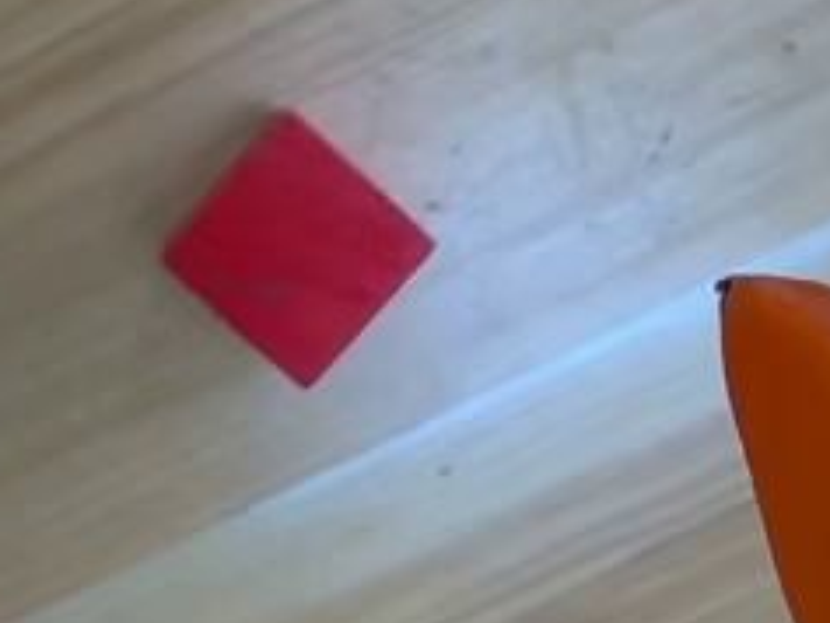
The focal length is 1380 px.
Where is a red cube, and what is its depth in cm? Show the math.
Location: (299, 250)
Edge pixels: (222, 182), (370, 317)
Size in pixels = √((370 - 222)² + (317 - 182)²) = 200 px
Real size ≈ 3.9 cm
Distance = focal length · real size / size in pixels = 1380 · 3.9 / 200 = 26.9 cm
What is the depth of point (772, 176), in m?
0.312
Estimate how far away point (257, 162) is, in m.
0.269
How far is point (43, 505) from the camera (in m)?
0.316
